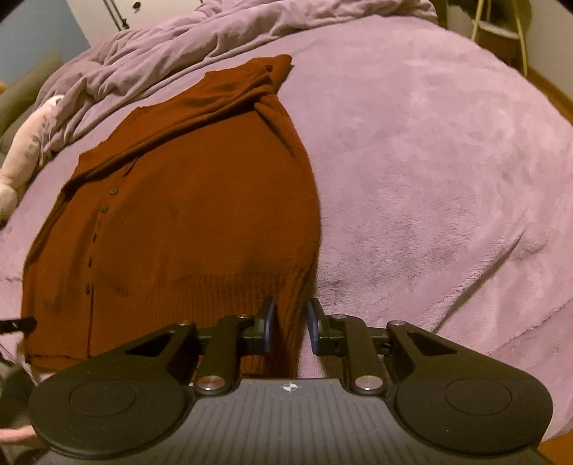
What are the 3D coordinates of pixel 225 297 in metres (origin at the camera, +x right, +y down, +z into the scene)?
(-0.040, 0.035, 0.161)

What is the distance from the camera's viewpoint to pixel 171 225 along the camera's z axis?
21.0 centimetres

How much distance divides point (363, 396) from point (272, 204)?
155 mm

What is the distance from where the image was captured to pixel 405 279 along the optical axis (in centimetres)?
15.2

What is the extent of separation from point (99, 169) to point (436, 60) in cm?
53.6

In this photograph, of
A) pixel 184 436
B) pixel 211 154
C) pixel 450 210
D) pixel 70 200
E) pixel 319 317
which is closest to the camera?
pixel 184 436

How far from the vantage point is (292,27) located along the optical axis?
1.734 ft

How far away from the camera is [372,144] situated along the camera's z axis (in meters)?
0.203

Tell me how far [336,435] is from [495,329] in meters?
0.142

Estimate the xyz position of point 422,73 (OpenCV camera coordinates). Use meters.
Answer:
(0.169, -0.215, 0.262)

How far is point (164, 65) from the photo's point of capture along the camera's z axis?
56.4 cm

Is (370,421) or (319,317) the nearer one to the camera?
(370,421)

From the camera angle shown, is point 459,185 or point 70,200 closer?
point 459,185

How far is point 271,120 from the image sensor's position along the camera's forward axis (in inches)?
10.10

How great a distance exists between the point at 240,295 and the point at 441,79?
0.330 m

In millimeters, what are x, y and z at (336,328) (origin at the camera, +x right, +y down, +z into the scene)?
(18, 33, 97)

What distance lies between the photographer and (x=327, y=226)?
0.578 feet

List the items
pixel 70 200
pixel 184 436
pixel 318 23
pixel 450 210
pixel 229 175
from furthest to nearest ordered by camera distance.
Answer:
pixel 318 23 > pixel 70 200 > pixel 229 175 > pixel 450 210 > pixel 184 436

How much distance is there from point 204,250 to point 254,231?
0.040 metres

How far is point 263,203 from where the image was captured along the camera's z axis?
0.195 m

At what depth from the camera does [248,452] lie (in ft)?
0.119

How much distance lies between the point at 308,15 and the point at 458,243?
27.18 inches

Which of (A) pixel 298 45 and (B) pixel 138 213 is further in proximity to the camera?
(A) pixel 298 45
